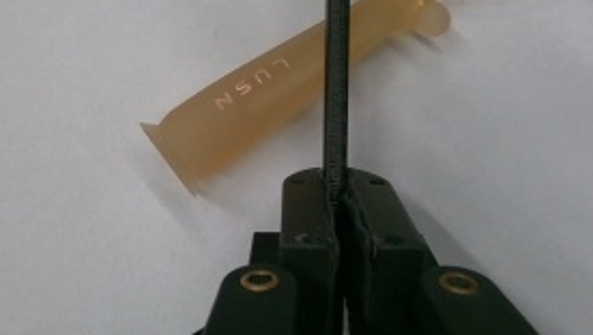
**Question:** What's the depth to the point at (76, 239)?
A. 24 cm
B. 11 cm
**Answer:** B. 11 cm

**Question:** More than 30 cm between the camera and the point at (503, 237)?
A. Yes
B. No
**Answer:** B. No

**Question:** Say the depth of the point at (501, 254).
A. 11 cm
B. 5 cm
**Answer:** A. 11 cm

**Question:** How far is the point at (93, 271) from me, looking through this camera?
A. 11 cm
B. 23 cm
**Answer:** A. 11 cm

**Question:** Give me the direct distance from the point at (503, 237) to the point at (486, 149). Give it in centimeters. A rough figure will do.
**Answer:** 2 cm

